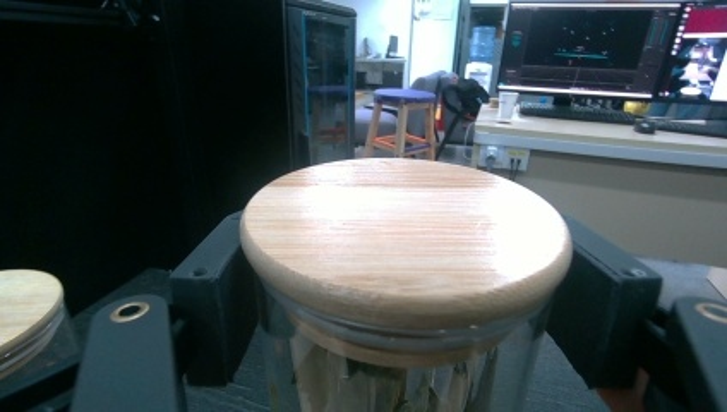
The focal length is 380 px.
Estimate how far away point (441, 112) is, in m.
3.252
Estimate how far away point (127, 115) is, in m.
1.144
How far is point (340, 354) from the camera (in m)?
0.061
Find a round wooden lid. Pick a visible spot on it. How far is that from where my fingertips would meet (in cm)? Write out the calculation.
Where the fingertips would meet: pixel (393, 228), depth ≈ 11.2 cm
Round wooden lid: pixel (402, 244), depth ≈ 6.9 cm
Ahead = object depth - fingertip depth = 6.9 - 11.2 = -4.3 cm
Right of the fingertips ≈ -0.2 cm
Down from the fingertips ≈ 0.0 cm
Total distance = sqrt(ahead^2 + right^2 + down^2) = sqrt((-4.3)^2 + (-0.2)^2 + 0.0^2) = 4.3 cm
